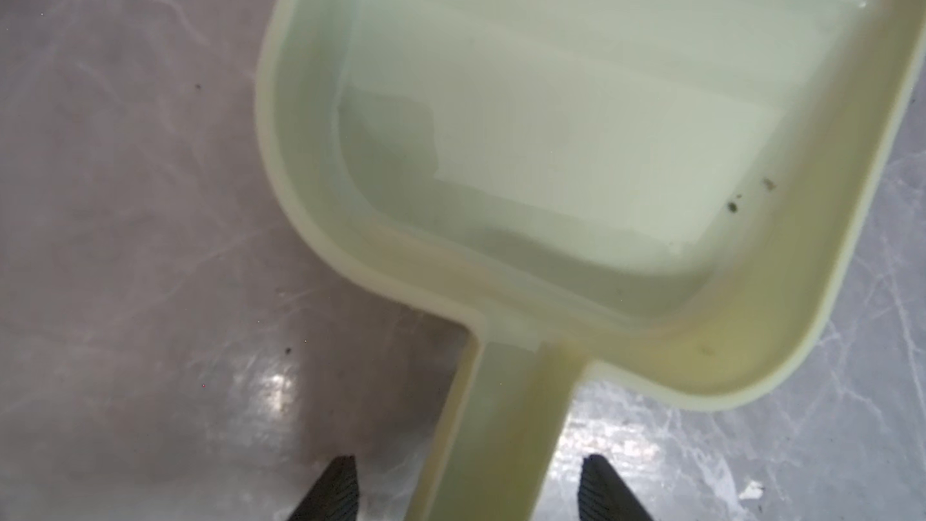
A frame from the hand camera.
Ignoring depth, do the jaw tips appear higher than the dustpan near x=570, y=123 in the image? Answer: No.
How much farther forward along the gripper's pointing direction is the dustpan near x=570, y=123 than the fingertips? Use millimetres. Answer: Estimated 40 millimeters.
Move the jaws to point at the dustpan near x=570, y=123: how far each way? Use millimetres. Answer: That's 25 millimeters to the right and 63 millimeters up.
